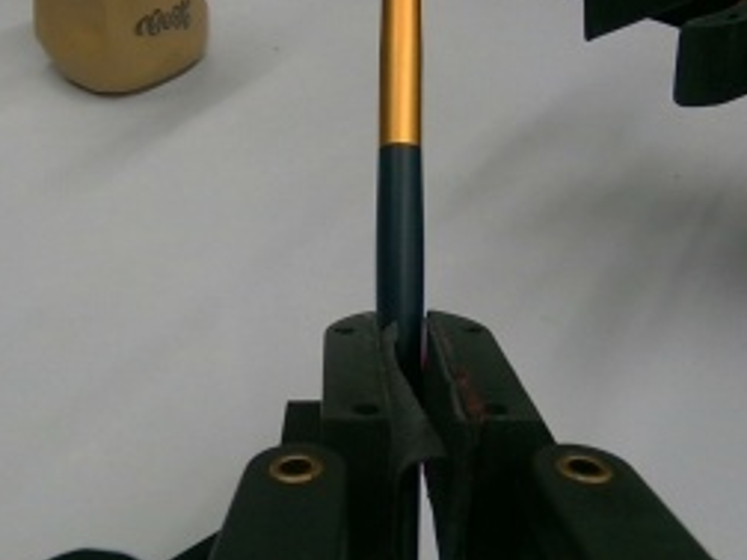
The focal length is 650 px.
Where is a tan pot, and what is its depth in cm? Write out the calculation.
Location: (123, 31)
Endpoints: (40, 38), (206, 38)
Size in pixels = 206 - 40 = 166 px
True size ≈ 8.0 cm
Depth = focal length * true size / size in pixels = 650 * 8.0 / 166 = 31.3 cm
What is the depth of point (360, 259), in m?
0.27
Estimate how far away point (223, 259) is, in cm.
26.1
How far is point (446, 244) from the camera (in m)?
0.28
